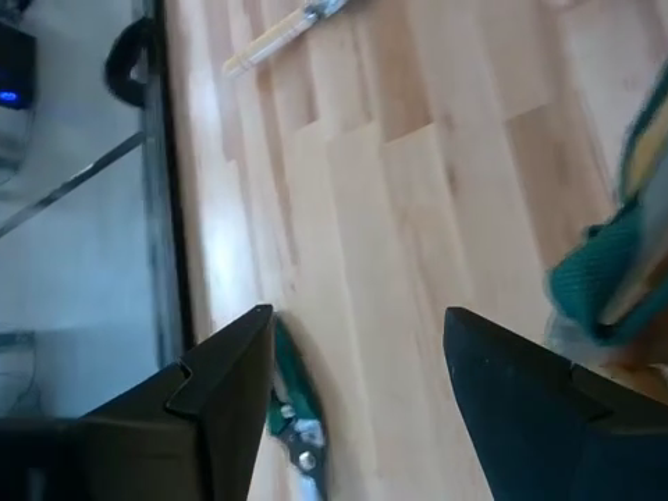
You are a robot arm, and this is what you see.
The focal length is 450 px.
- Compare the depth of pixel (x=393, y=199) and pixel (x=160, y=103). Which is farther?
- It would be pixel (x=160, y=103).
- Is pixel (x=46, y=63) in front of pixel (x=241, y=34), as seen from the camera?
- no
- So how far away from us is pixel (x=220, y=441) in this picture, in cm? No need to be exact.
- I'd estimate 6 centimetres.
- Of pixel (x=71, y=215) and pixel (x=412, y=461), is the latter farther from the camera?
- no
